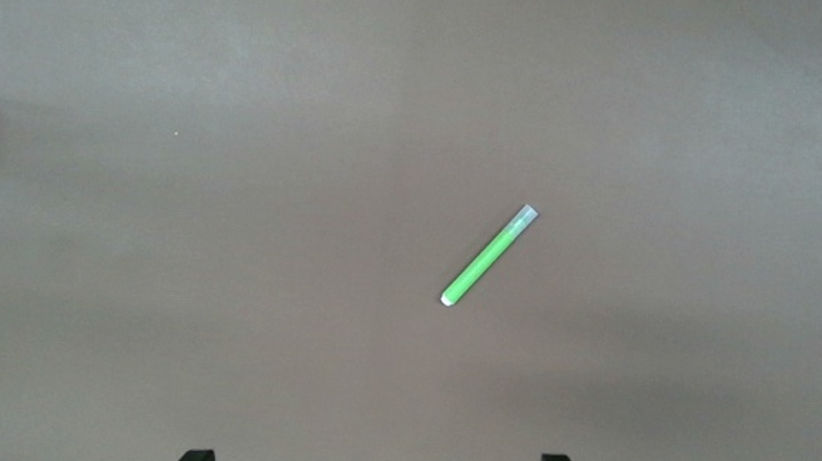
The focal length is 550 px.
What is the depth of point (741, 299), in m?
0.573
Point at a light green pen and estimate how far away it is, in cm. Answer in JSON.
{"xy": [487, 256], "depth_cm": 56.3}
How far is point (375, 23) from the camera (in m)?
0.532
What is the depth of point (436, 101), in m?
0.544
